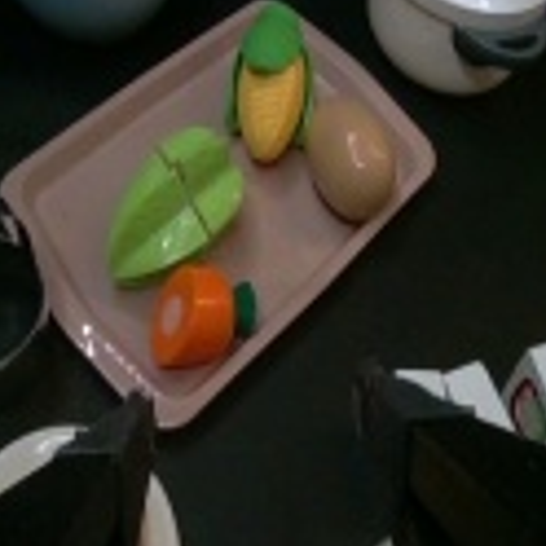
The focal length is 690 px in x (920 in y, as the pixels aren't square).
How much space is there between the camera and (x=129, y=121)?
1.455 feet

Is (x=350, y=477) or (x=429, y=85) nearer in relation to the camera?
(x=350, y=477)

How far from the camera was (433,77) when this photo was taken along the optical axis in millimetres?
479

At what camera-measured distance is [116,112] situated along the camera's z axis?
437 mm

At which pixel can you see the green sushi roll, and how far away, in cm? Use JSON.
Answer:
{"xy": [178, 191], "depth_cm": 37.3}

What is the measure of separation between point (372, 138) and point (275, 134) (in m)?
0.06

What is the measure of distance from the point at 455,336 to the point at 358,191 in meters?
0.08

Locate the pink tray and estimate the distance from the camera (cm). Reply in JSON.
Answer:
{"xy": [292, 261], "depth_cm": 40.6}

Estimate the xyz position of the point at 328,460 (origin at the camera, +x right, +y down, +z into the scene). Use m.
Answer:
(0.027, 0.071, 0.346)

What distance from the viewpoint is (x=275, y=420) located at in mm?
355

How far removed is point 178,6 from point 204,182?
17.1 centimetres

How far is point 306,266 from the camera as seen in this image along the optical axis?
1.333 ft

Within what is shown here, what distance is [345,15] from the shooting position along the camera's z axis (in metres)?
0.53

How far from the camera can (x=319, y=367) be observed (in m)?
0.37

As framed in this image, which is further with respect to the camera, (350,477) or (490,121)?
(490,121)

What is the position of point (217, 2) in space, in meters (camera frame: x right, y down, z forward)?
(-0.041, -0.151, 0.516)

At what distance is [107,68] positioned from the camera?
1.542ft

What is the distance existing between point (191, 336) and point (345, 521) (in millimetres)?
100
